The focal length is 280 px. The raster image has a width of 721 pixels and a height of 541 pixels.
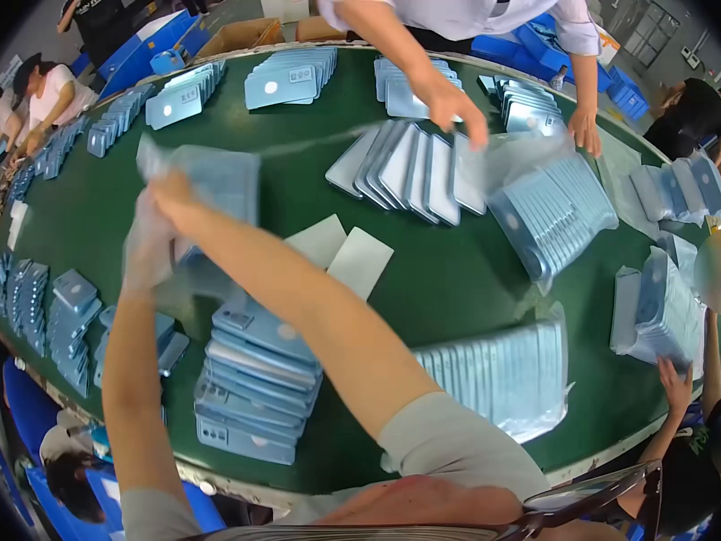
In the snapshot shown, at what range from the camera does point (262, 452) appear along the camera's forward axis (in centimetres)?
32.9

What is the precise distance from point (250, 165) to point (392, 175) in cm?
23.0

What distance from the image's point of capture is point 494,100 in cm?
55.2

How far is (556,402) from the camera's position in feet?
0.962

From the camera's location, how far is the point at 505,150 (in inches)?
16.32

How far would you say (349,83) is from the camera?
541 mm

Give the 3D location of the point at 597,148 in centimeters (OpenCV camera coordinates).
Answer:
(50.7, -26.7, 38.6)

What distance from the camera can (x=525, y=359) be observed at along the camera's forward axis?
32.0cm

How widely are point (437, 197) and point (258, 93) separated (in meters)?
0.445

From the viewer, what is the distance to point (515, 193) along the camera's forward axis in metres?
0.381

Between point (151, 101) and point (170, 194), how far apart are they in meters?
0.498

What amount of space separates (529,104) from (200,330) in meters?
0.824

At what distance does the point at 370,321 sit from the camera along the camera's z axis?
239 mm

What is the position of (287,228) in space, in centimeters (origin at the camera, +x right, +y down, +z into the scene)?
(-12.5, -7.2, 46.2)

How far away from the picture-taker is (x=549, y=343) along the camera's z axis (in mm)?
324

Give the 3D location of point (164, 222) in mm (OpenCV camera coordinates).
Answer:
(-262, -65, 298)

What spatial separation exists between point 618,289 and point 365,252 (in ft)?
1.859
